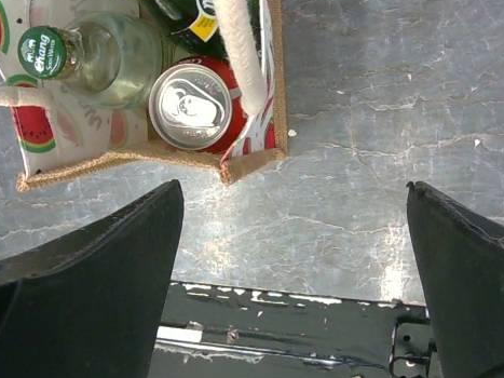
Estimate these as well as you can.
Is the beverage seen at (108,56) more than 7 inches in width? No
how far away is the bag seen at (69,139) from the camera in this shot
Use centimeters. Approximately 28 centimeters.
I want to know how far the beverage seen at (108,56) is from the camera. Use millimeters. It's 246 millimeters away.
